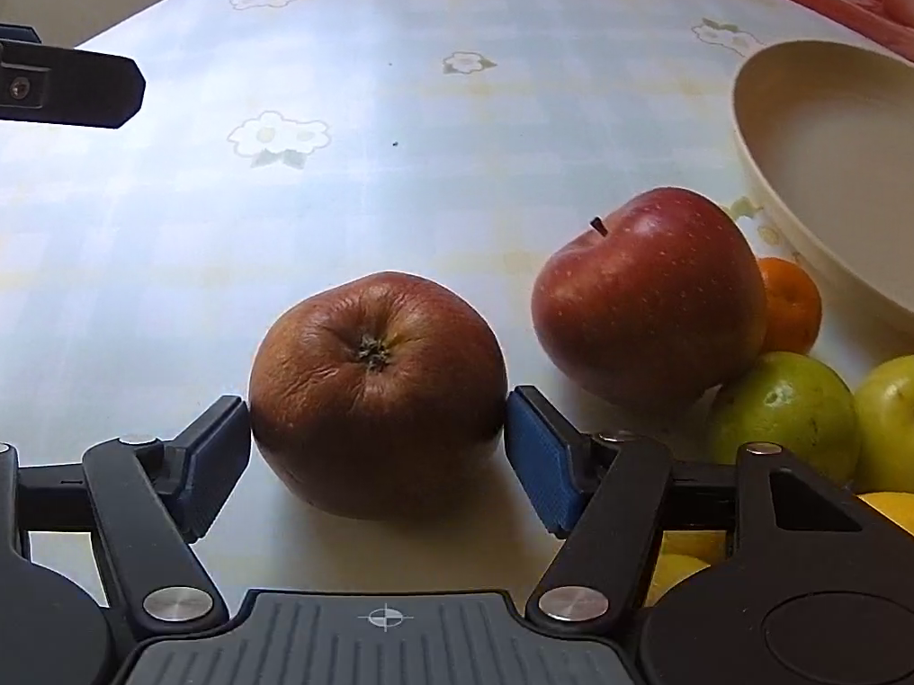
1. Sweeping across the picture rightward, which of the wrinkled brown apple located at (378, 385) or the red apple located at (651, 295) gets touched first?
the wrinkled brown apple
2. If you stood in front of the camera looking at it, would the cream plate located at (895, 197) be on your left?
yes
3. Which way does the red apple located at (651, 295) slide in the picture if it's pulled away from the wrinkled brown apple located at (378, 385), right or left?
right
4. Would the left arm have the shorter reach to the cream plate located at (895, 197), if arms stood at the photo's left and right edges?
no
